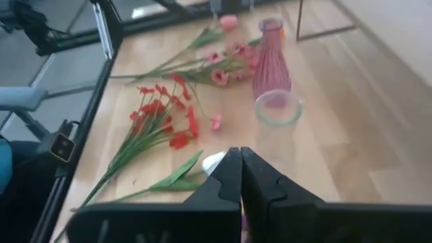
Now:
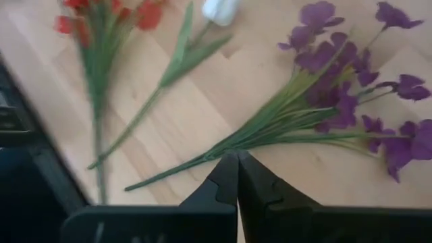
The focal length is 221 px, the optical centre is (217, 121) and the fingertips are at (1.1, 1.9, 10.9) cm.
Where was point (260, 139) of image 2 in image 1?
out of view
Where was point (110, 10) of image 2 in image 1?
[161, 123]
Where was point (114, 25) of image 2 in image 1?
[158, 132]
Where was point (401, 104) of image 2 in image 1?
out of view
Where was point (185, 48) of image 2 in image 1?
[179, 176]
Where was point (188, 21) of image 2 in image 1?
[192, 161]
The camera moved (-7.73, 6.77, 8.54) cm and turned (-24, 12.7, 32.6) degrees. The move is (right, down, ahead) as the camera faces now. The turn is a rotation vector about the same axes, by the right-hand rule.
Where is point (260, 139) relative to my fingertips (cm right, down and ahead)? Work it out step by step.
Same point in image 1: out of view, so can't triangulate
Depth ≈ 21.4 cm
Right of the camera = (x − centre x) × depth ÷ focal length = (260 − 217) × 21.4 ÷ 221 = 4.2 cm
Down from the camera = (y − centre y) × depth ÷ focal length = (139 − 121) × 21.4 ÷ 221 = 1.7 cm
Offset = (right, down, depth) − fingertips = (4.2, 1.7, 21.4) − (1.1, 1.9, 10.9) = (3.1, -0.2, 10.5) cm
Between the fingers? no
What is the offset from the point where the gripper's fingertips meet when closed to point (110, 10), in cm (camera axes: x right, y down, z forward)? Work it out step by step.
Same point in image 1: (161, 123)
Lens distortion: small
Without the rotation = (161, 123) rotated by (24, -12.7, -32.6) degrees = (86, 78)
Disparity in y = 78 − 10 = 68 px
Pixels from centre = 78 − 121 = -43 px
Depth = (focal length × move down − pixels from centre × move ahead) ÷ disparity = (221 × 6.77 − (-43) × 8.54) ÷ 68 = (1496.17 − (-367.22)) ÷ 68 = 1863.39 ÷ 68 = 27.4 cm
Right of the camera ≈ -13.5 cm
Down from the camera ≈ -13.8 cm
Offset = (right, down, depth) − fingertips = (-13.5, -13.8, 27.4) − (1.1, 1.9, 10.9) = (-14.6, -15.7, 16.5) cm
Between the fingers? no
